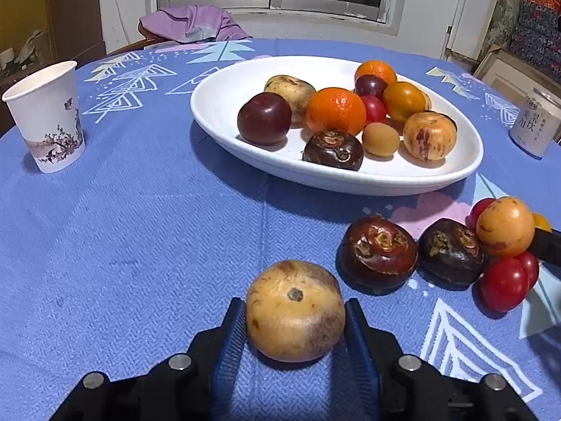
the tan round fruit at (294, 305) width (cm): 3.9
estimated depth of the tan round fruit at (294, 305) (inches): 4.3
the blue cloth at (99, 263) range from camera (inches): 5.6
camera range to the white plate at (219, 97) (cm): 24.4
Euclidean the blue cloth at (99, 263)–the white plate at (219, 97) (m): 0.181
